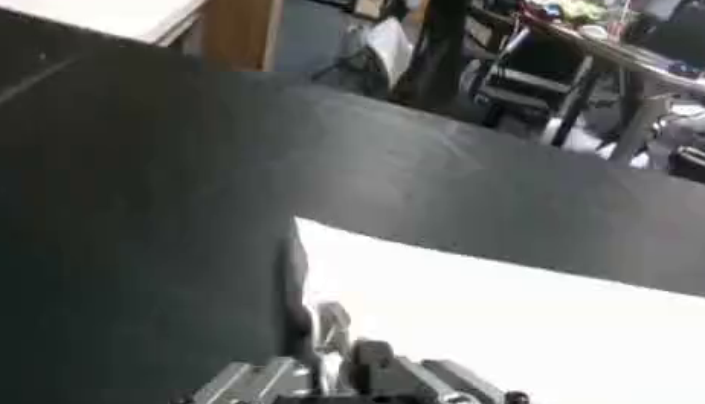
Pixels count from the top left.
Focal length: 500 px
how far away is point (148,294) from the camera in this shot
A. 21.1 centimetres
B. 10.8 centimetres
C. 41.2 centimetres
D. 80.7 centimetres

A

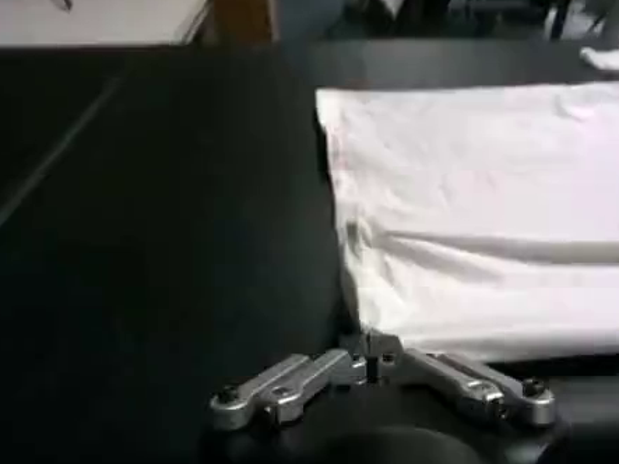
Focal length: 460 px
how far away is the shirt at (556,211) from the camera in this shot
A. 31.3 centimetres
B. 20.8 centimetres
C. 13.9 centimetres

A

